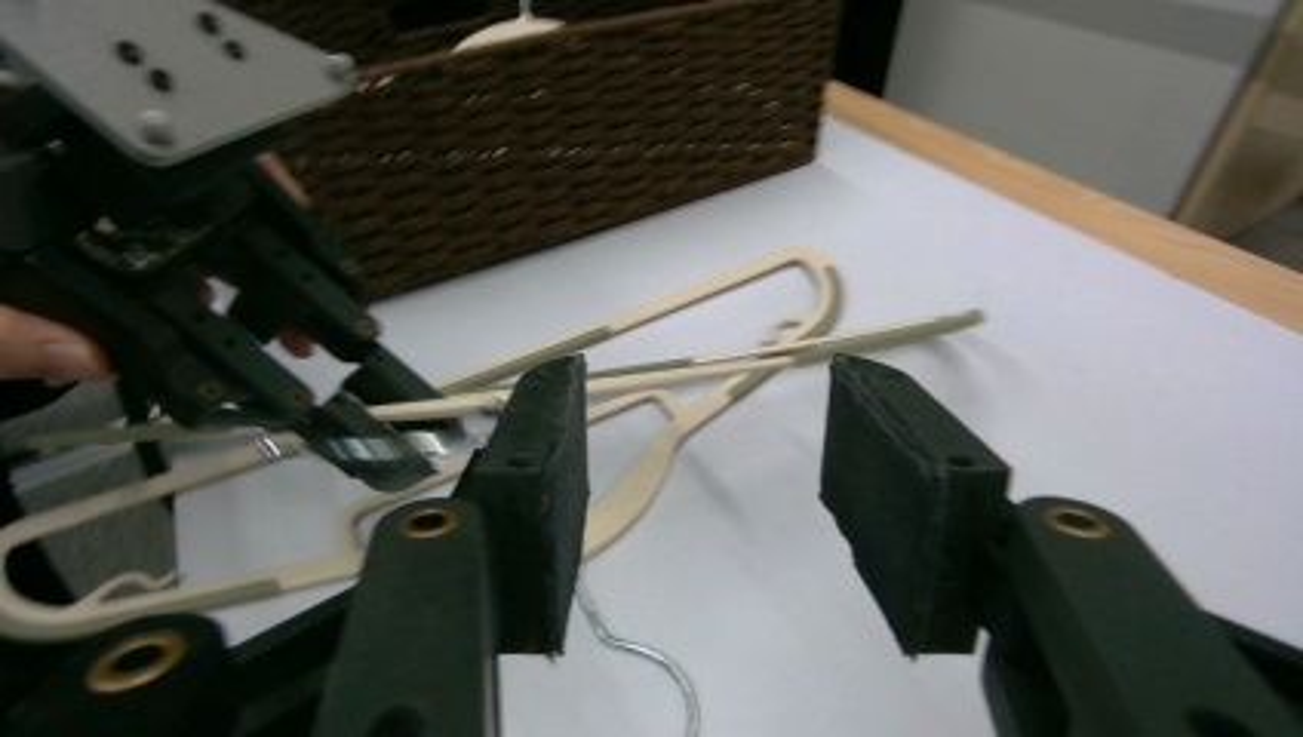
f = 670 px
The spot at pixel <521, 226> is 1.0 in above the tabletop.
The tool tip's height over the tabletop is 5.7 in.
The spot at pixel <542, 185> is 1.8 in above the tabletop.
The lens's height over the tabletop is 8.9 in.
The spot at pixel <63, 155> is 6.4 in above the tabletop.
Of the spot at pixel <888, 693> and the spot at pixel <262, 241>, the spot at pixel <888, 693> is lower.
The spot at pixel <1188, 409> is 0.0 in above the tabletop.
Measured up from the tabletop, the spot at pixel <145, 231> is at 5.5 in.
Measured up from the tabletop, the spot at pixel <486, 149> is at 2.9 in.
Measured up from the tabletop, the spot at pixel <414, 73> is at 4.7 in.
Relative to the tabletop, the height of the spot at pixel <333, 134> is 3.9 in.
